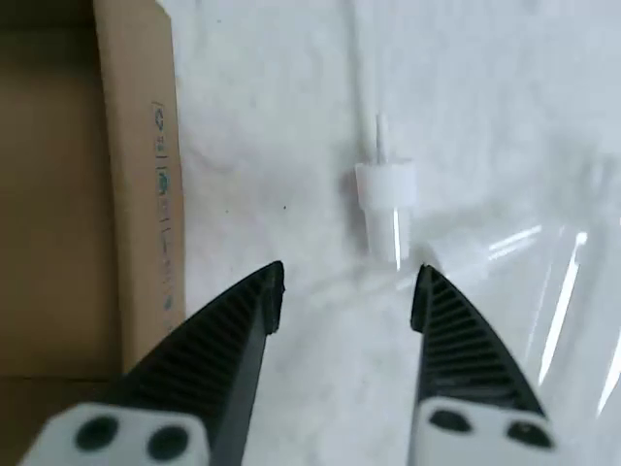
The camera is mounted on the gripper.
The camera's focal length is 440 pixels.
[request] How much distance separates the camera from the spot at column 35, row 316? Round it. Tell me briefly.
[reply] 19 cm.
[request] Is distance camera to the spot at column 262, row 259 smaller than 10 cm? Yes or no?
[reply] no
[request] Which one is closer up, the spot at column 157, row 257 or the spot at column 285, row 354? Tell me briefly.
[reply] I'd say the spot at column 157, row 257.
[request] Find the distance between the spot at column 204, row 363 and the camera. Round it. Tell me briefly.
[reply] Roughly 9 cm from the viewpoint.
[request] Compute the norm of the vector from the spot at column 285, row 354 to the spot at column 157, row 257. Round it. Tell me briefly.
[reply] It's about 7 cm.
[request] Straight-line distance, the spot at column 35, row 316 to the spot at column 204, row 363? Round it. Tell me briefly.
[reply] Close to 14 cm.
